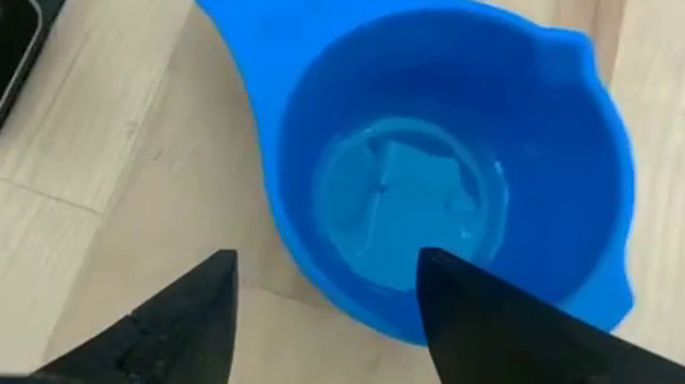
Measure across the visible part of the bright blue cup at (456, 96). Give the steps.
Actual size ≈ 8.2 cm
Edge pixels: (266, 182), (587, 38)
Apparent size = √((587 − 266)² + (182 − 38)²) = 352 px
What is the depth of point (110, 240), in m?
0.16
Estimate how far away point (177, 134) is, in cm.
17.1
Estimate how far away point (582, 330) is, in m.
0.07
